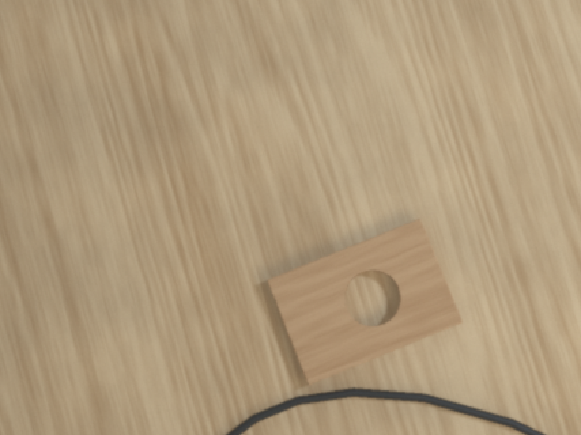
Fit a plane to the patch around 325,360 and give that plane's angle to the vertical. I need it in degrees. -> 90
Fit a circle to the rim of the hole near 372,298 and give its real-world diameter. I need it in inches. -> 1.2
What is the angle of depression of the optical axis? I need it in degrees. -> 83
